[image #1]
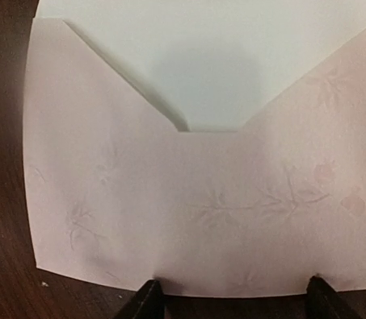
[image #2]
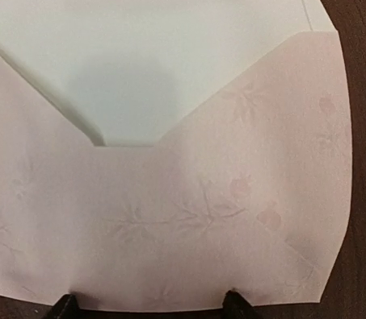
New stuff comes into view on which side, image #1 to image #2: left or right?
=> right
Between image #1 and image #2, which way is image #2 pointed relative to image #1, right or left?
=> right
